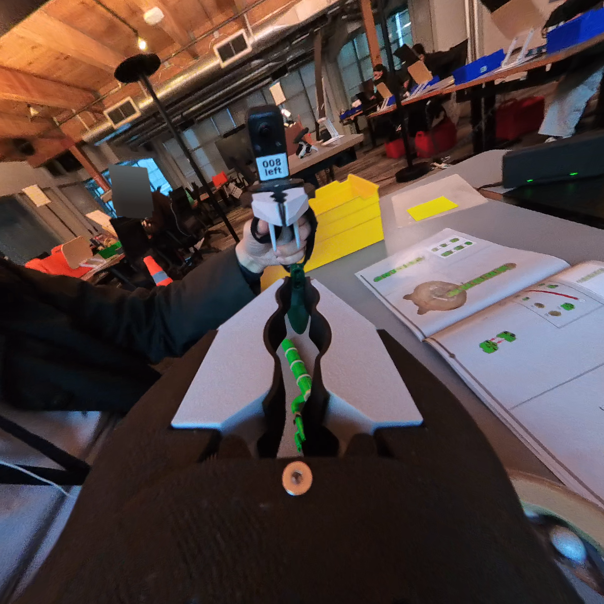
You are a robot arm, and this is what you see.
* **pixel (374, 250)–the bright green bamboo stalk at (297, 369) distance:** 11.5 inches
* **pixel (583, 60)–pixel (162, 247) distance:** 156.8 inches
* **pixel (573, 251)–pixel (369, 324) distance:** 13.6 inches
